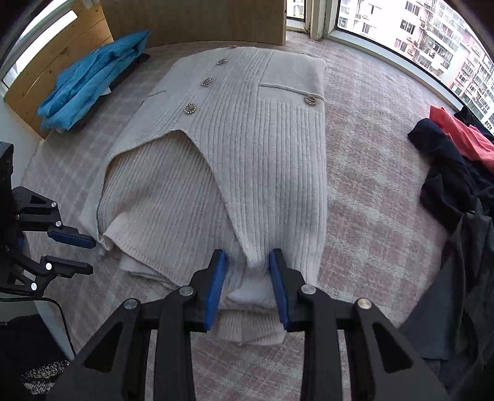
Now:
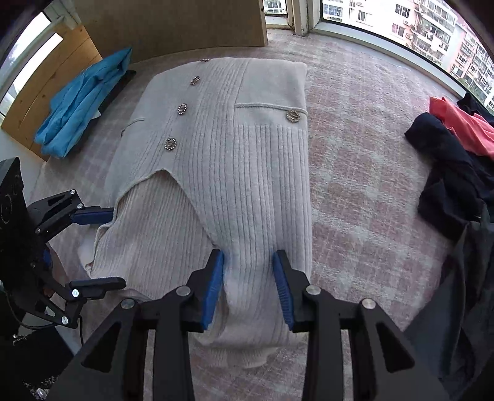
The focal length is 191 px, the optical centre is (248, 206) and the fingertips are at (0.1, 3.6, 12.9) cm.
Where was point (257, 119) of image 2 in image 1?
[279, 97]
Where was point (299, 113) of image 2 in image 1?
[316, 98]
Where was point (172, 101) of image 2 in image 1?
[197, 75]
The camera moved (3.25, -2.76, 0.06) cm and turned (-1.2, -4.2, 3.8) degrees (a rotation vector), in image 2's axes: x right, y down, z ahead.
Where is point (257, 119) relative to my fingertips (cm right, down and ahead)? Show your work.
Same point in image 1: (279, 97)
Lens distortion: too large to triangulate
Depth by eye ≈ 14.6 cm
Right of the camera ≈ 0.8 cm
Down from the camera ≈ -7.2 cm
From the fingertips = (right, down, depth) - fingertips = (0.8, -7.2, 14.6) - (0.1, 3.6, 12.9) = (0.7, -10.8, 1.7) cm
If I closed now, would that point be between the fingertips? no
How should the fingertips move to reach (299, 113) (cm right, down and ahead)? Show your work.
Same point in image 1: (316, 98)
Lens distortion: too large to triangulate
Depth by eye ≈ 14.7 cm
Right of the camera ≈ 4.4 cm
Down from the camera ≈ -8.1 cm
From the fingertips = (right, down, depth) - fingertips = (4.4, -8.1, 14.7) - (0.1, 3.6, 12.9) = (4.3, -11.7, 1.8) cm
If I closed now, would that point be between the fingertips? no
